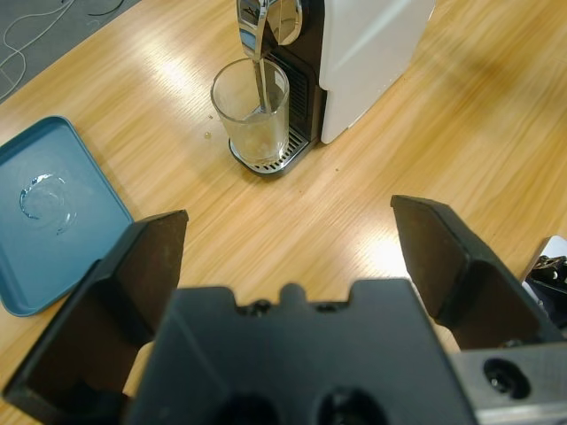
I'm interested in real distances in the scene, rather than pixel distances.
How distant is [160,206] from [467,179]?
0.386 metres

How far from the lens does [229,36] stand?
0.402 m

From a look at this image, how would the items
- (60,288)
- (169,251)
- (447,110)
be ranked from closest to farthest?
(169,251), (60,288), (447,110)

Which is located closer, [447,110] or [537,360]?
[537,360]

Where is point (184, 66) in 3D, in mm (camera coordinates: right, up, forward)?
(-155, 241, 387)

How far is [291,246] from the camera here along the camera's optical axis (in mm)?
311

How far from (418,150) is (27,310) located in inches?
20.14

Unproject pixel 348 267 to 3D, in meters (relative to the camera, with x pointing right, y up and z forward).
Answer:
(0.068, -0.044, 0.303)

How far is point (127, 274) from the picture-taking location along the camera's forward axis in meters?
0.077

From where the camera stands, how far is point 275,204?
326 mm

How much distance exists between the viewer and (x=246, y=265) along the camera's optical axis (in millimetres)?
306

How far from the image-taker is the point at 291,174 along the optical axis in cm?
33.7

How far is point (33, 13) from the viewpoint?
149.1 centimetres

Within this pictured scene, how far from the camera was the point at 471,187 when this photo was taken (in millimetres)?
326

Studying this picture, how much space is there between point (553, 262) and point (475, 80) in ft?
0.884

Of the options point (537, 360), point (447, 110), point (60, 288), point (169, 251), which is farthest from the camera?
point (447, 110)

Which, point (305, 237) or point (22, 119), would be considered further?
point (22, 119)

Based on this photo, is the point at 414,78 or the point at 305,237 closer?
the point at 305,237

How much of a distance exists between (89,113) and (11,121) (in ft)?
0.400

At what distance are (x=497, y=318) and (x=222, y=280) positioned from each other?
0.886 ft

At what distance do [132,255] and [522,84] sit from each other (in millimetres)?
526

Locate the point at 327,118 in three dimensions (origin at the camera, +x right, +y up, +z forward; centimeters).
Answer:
(4.2, 12.2, 28.9)

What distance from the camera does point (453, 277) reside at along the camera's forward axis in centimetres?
7.7
